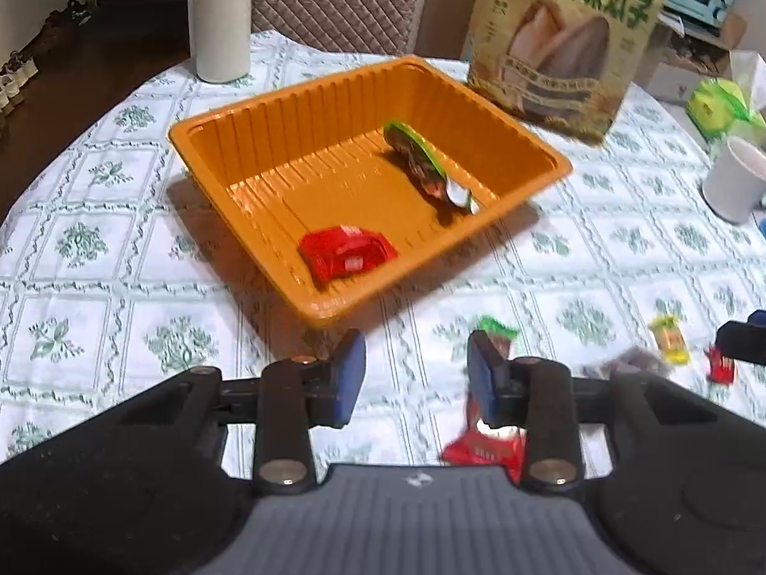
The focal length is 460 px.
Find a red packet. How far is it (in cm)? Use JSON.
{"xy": [345, 252], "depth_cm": 32.0}
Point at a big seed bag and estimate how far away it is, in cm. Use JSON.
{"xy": [567, 41], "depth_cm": 45.7}
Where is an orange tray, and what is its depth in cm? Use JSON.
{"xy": [233, 146], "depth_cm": 36.4}
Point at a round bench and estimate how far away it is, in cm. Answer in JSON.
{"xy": [122, 269], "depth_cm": 29.7}
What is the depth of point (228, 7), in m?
0.432
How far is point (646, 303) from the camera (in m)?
0.379
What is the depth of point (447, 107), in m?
0.454
